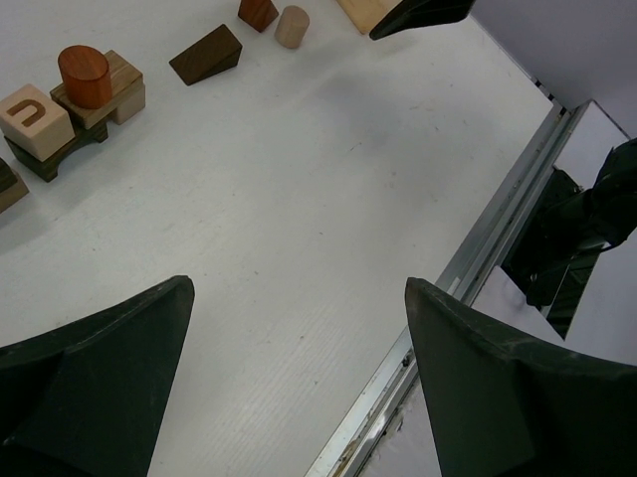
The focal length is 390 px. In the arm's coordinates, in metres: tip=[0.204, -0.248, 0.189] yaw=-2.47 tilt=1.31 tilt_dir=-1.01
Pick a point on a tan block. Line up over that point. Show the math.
Tan block: at (36, 123)
Spot straight below the gripper: (217, 345)
Error right in the picture ≈ -0.137 m
Error up in the picture ≈ 0.119 m
Picture right, in the arm's axes = (cos(yaw), sin(yaw)) = (cos(-2.47), sin(-2.47)) = (-0.783, -0.622)
Picture up, in the arm's axes = (-sin(yaw), cos(yaw)) = (0.622, -0.783)
Move = error right · picture right + error up · picture up = -0.137 · (-0.783, -0.622) + 0.119 · (0.622, -0.783) = (0.181, -0.008) m
Target = tip + move = (0.204, -0.248) + (0.181, -0.008) = (0.385, -0.256) m
Distance to move = √(0.181² + (-0.008)²) = 0.181 m
Lined up before the move (within 0.02 m)? 0.181 ≥ 0.02, so no
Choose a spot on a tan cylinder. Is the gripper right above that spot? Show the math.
Tan cylinder: at (293, 25)
Spot straight below the gripper: (217, 345)
Error right in the picture ≈ 0.037 m
Error up in the picture ≈ 0.315 m
Picture right, in the arm's axes = (cos(yaw), sin(yaw)) = (cos(-2.47), sin(-2.47)) = (-0.783, -0.622)
Picture up, in the arm's axes = (-sin(yaw), cos(yaw)) = (0.622, -0.783)
Move = error right · picture right + error up · picture up = 0.037 · (-0.783, -0.622) + 0.315 · (0.622, -0.783) = (0.167, -0.270) m
Target = tip + move = (0.204, -0.248) + (0.167, -0.270) = (0.371, -0.518) m
Distance to move = √(0.167² + (-0.270)²) = 0.317 m
Lined up (within 0.02 m)? 0.317 ≥ 0.02, so no
